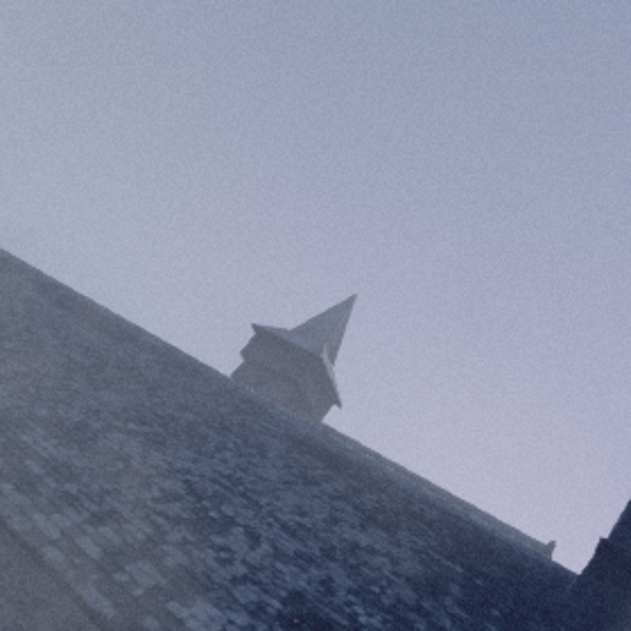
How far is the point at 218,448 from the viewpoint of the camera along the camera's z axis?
1662cm

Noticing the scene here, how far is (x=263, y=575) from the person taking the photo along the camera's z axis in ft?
41.2

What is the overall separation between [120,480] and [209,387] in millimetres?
6393

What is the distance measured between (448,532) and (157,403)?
7.65 metres

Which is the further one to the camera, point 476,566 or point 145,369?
point 145,369

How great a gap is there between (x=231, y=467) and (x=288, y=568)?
11.4 ft

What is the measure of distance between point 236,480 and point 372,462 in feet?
13.7

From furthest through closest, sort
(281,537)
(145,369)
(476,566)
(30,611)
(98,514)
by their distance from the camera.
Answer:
(145,369) → (476,566) → (281,537) → (98,514) → (30,611)

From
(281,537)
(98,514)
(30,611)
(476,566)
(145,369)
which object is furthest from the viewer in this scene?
(145,369)

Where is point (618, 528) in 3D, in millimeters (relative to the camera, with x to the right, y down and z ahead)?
(5906, 4273, 15279)

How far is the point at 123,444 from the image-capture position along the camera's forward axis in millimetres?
15581

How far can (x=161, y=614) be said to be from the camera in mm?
10927

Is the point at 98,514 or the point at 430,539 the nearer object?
the point at 98,514

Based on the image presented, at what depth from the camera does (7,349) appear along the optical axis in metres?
18.9

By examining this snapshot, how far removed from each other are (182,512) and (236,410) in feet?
18.8

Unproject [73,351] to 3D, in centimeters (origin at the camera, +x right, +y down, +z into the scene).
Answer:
(-708, 106, 2016)

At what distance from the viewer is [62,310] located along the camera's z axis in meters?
23.7

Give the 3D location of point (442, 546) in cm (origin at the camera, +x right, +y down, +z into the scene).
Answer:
(248, 475, 1521)

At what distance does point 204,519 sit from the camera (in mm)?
13712

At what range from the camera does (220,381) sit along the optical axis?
2094 centimetres

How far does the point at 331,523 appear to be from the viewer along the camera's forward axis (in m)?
14.8

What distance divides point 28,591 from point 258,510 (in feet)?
16.0

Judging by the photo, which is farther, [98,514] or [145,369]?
[145,369]
